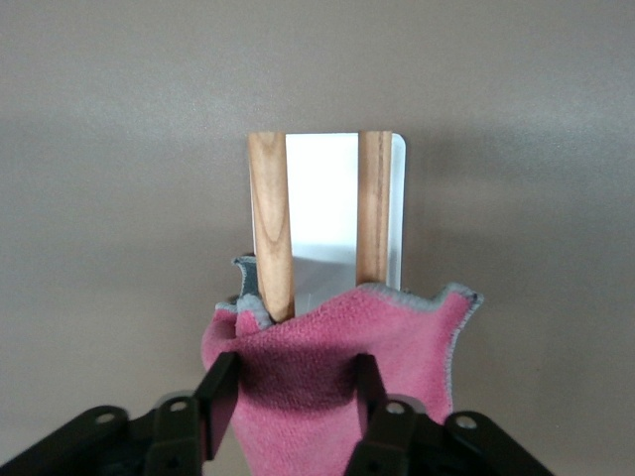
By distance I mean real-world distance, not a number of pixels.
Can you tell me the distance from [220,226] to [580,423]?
330mm

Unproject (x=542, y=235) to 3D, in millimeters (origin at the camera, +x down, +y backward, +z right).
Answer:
(-5, -274, 159)

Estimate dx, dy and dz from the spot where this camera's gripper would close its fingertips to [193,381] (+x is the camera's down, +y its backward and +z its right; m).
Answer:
(0.054, -0.156, -0.096)

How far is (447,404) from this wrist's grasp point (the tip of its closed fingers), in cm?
9.3

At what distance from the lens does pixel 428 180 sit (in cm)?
26.8

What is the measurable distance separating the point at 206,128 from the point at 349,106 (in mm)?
100

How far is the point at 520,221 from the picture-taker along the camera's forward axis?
0.272 meters

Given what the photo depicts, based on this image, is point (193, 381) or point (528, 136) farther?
point (193, 381)

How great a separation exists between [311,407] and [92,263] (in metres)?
0.229

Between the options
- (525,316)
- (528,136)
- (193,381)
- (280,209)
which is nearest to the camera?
(280,209)

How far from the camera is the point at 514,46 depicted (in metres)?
0.243

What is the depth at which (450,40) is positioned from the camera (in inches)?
9.61

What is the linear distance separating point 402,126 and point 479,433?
20.4 cm

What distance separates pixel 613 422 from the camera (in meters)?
0.310

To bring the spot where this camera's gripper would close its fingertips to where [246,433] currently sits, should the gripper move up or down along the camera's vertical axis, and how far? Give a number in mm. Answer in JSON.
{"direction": "down", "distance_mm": 21}

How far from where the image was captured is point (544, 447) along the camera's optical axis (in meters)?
0.320

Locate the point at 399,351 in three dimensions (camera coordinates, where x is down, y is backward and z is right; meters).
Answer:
(0.049, -0.174, 0.036)

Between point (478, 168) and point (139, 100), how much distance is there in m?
0.238

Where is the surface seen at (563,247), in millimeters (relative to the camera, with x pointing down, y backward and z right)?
(4, -275, 175)

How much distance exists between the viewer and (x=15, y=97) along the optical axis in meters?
0.267

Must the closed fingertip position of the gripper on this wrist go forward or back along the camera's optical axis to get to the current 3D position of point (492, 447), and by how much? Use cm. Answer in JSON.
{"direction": "back", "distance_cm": 6.8}

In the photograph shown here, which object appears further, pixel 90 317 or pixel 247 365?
pixel 90 317

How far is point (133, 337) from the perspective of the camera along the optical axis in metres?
0.313

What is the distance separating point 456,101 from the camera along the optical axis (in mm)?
253

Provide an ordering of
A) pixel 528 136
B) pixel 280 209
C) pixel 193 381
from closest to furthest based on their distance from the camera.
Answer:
pixel 280 209
pixel 528 136
pixel 193 381

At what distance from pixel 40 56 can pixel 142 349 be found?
0.226m
